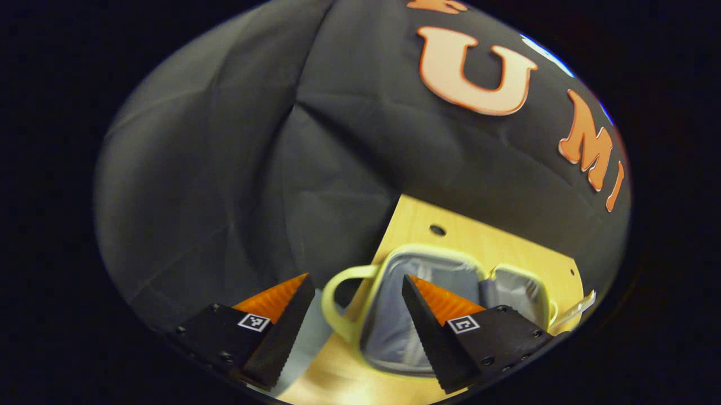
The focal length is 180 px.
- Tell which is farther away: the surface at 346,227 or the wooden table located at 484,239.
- the surface at 346,227
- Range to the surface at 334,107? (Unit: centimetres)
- 48 centimetres
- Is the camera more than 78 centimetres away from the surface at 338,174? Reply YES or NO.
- NO
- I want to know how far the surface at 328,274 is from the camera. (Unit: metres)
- 0.76 metres
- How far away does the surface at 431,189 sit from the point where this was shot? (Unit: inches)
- 21 inches
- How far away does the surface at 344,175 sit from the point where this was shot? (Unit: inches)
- 24 inches
